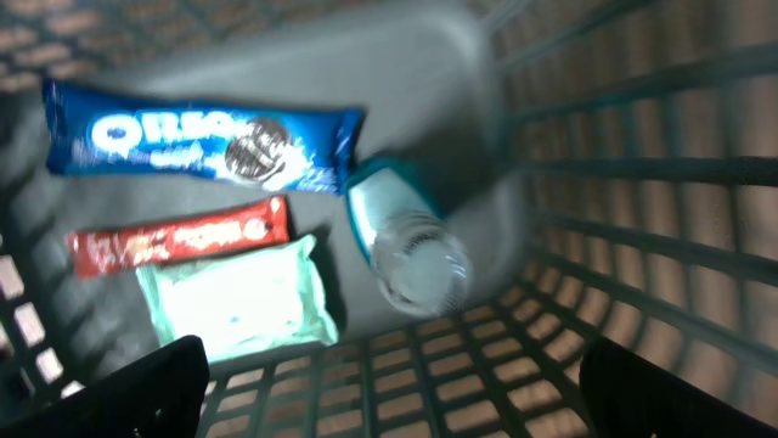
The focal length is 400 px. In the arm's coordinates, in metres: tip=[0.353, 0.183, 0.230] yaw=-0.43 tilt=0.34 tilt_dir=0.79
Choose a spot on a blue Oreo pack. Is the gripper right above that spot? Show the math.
Blue Oreo pack: pixel (276, 150)
Spot straight below the gripper: (357, 226)
Gap right in the picture ≈ -0.055 m
Gap up in the picture ≈ 0.055 m
Picture right, in the arm's axes = (cos(yaw), sin(yaw)) = (cos(-0.43), sin(-0.43)) = (0.909, -0.417)
Picture up, in the arm's axes = (-sin(yaw), cos(yaw)) = (0.417, 0.909)
Move = gap right * picture right + gap up * picture up = -0.055 * (0.909, -0.417) + 0.055 * (0.417, 0.909) = (-0.027, 0.073) m
Target = tip + move = (0.353, 0.183) + (-0.027, 0.073) = (0.326, 0.256) m
Distance to move = sqrt((-0.027)^2 + 0.073^2) = 0.078 m
Lined up (within 0.02 m)? 0.078 >= 0.02, so no
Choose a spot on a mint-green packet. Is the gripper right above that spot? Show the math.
Mint-green packet: pixel (241, 299)
Spot straight below the gripper: (357, 226)
Gap right in the picture ≈ -0.082 m
Gap up in the picture ≈ -0.049 m
Picture right, in the arm's axes = (cos(yaw), sin(yaw)) = (cos(-0.43), sin(-0.43)) = (0.909, -0.417)
Picture up, in the arm's axes = (-sin(yaw), cos(yaw)) = (0.417, 0.909)
Move = gap right * picture right + gap up * picture up = -0.082 * (0.909, -0.417) + (-0.049) * (0.417, 0.909) = (-0.095, -0.010) m
Target = tip + move = (0.353, 0.183) + (-0.095, -0.010) = (0.258, 0.173) m
Distance to move = sqrt((-0.095)^2 + (-0.010)^2) = 0.096 m
Lined up (within 0.02 m)? 0.096 >= 0.02, so no
